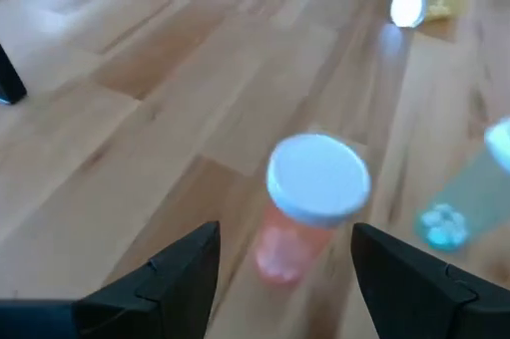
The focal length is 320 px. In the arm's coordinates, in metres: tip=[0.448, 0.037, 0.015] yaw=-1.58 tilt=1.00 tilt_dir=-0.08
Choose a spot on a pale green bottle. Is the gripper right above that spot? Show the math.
Pale green bottle: at (500, 179)
Where the gripper would land: (292, 238)
Error right in the image: about 0.067 m
Error up in the image: about 0.014 m
Image right, in the arm's axes = (cos(yaw), sin(yaw)) = (cos(-1.58), sin(-1.58)) = (-0.009, -1.000)
Image up, in the arm's axes = (-sin(yaw), cos(yaw)) = (1.000, -0.009)
Move = error right * image right + error up * image up = 0.067 * (-0.009, -1.000) + 0.014 * (1.000, -0.009) = (0.013, -0.067) m
New position = tip + move = (0.448, 0.037) + (0.013, -0.067) = (0.461, -0.030) m
Length of the move = sqrt(0.013^2 + (-0.067)^2) = 0.068 m
Lined up (within 0.02 m)? 0.068 >= 0.02, so no
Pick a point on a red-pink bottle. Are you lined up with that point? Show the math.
Red-pink bottle: at (307, 203)
Where the gripper would land: (292, 238)
Error right in the image: about -0.003 m
Error up in the image: about -0.007 m, ignoring height (the point only appears above the landing spot because of the viewpoint)
Image right, in the arm's axes = (cos(yaw), sin(yaw)) = (cos(-1.58), sin(-1.58)) = (-0.009, -1.000)
Image up, in the arm's axes = (-sin(yaw), cos(yaw)) = (1.000, -0.009)
Move = error right * image right + error up * image up = -0.003 * (-0.009, -1.000) + (-0.007) * (1.000, -0.009) = (-0.007, 0.003) m
New position = tip + move = (0.448, 0.037) + (-0.007, 0.003) = (0.441, 0.040) m
Length of the move = sqrt((-0.007)^2 + 0.003^2) = 0.008 m
Lined up (within 0.02 m)? 0.008 < 0.02, so yes
